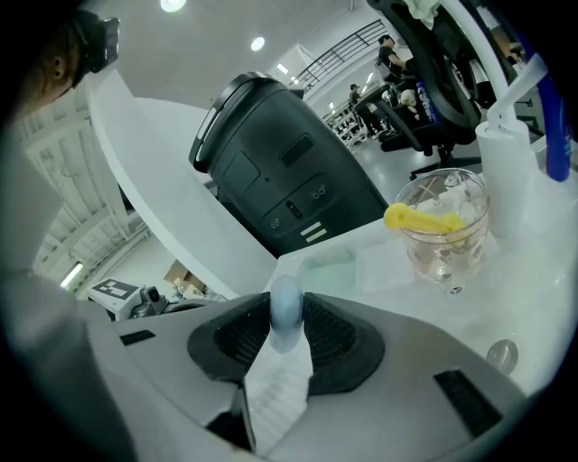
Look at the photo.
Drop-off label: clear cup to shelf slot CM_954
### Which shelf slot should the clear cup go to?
The clear cup should go to shelf slot CM_954.

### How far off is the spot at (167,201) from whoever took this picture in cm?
38.5

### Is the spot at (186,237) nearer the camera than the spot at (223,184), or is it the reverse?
spot at (186,237)

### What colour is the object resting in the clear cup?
Yellow

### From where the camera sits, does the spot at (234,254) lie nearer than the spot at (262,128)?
No

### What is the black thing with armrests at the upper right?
It is an office chair.

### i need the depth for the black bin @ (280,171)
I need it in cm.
46.0

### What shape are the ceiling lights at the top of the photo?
Round

